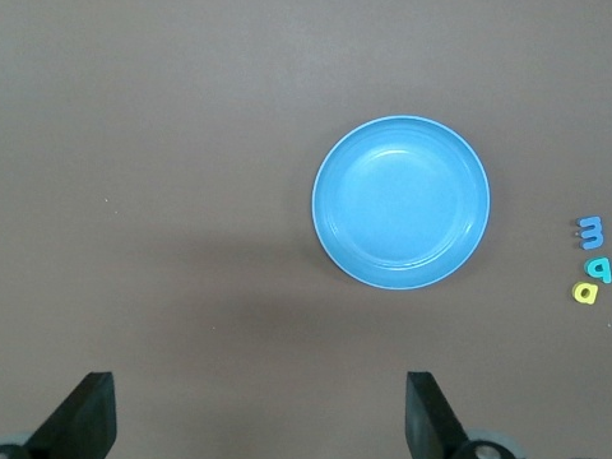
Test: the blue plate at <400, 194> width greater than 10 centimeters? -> yes
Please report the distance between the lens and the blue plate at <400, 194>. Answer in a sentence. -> Measured from the camera, the blue plate at <400, 194> is 56.5 centimeters away.
